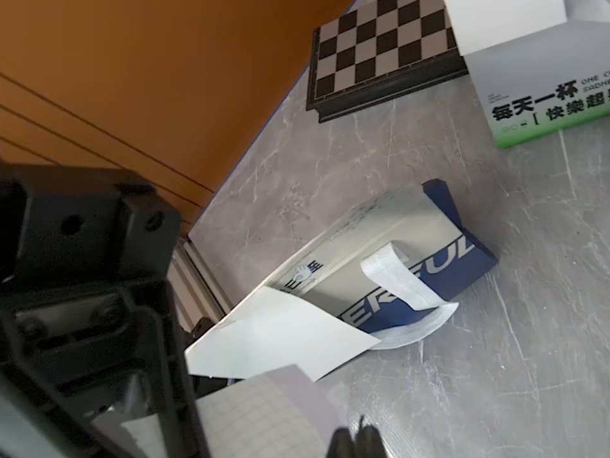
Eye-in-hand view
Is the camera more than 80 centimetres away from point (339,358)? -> No.
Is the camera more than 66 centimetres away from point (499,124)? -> No.
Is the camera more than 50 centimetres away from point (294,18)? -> Yes.
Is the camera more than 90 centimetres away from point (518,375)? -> No.
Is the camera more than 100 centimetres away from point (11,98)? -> No.
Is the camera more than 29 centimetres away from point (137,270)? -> No.
